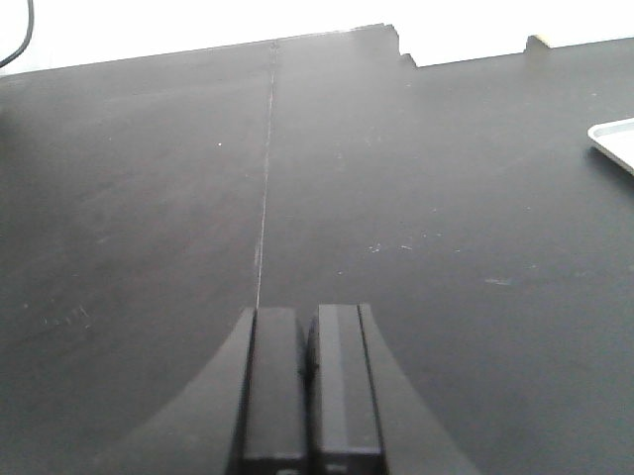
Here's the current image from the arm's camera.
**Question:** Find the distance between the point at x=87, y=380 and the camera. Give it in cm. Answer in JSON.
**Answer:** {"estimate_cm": 27.5}

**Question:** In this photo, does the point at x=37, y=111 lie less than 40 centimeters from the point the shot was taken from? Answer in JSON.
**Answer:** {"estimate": false}

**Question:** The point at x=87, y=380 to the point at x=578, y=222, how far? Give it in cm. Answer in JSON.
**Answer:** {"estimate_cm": 32.4}

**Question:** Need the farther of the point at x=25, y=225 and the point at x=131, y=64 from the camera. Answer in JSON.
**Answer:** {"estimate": "point at x=131, y=64"}

